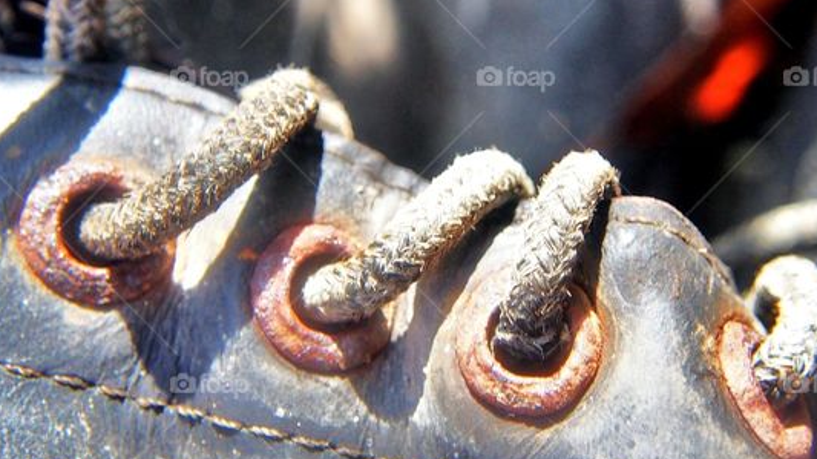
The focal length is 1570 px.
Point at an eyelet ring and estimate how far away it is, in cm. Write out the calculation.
Location: (524, 383)
Edge pixels: (456, 324), (592, 384)
Apparent size = sqrt((592 - 456)^2 + (384 - 324)^2) = 149 px
Physical size: about 1.1 cm
Depth = focal length * physical size / apparent size = 1570 * 1.1 / 149 = 11.6 cm
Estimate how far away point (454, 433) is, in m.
0.11
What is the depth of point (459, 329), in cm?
11.2
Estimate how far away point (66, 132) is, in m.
0.12
